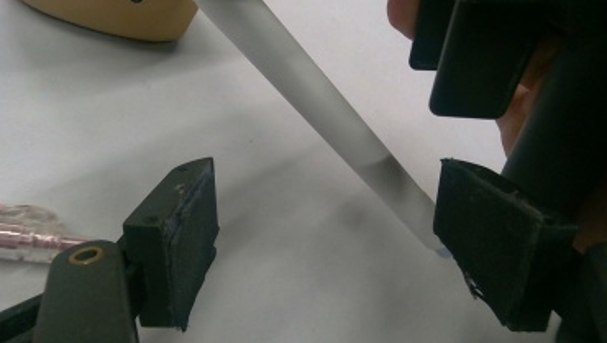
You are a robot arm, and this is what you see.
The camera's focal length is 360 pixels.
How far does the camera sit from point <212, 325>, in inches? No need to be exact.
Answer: approximately 5in
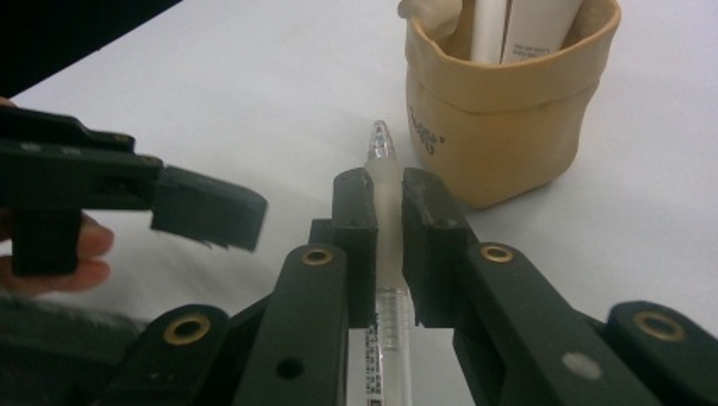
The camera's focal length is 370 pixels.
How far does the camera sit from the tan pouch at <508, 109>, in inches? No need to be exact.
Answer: approximately 5in
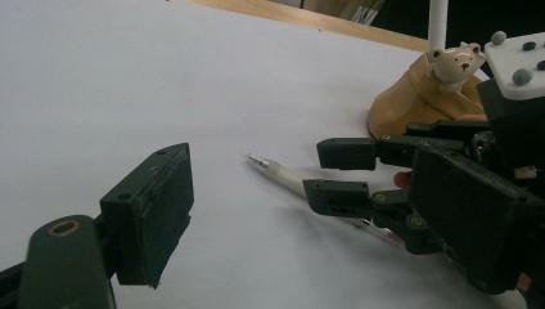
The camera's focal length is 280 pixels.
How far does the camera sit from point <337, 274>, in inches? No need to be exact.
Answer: approximately 7in
